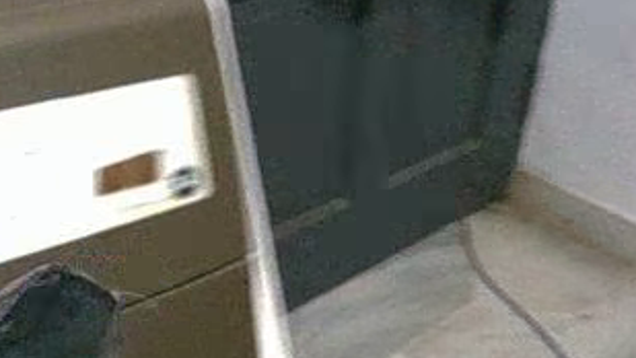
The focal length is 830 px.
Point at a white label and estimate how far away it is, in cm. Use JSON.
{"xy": [15, 173], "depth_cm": 28.5}
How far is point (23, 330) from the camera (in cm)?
7.8
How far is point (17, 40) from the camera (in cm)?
28.1
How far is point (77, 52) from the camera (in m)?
0.292
